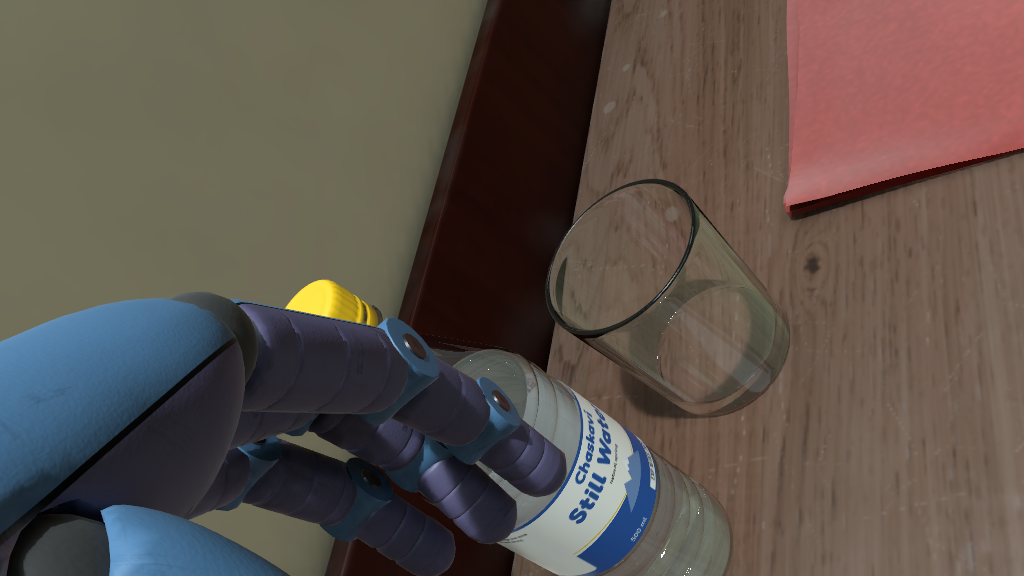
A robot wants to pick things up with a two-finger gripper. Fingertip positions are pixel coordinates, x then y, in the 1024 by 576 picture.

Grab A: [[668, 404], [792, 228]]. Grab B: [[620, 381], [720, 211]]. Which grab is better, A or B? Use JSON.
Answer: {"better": "B", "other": "slips"}

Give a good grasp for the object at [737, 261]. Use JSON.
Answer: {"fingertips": [[588, 361], [723, 214]]}

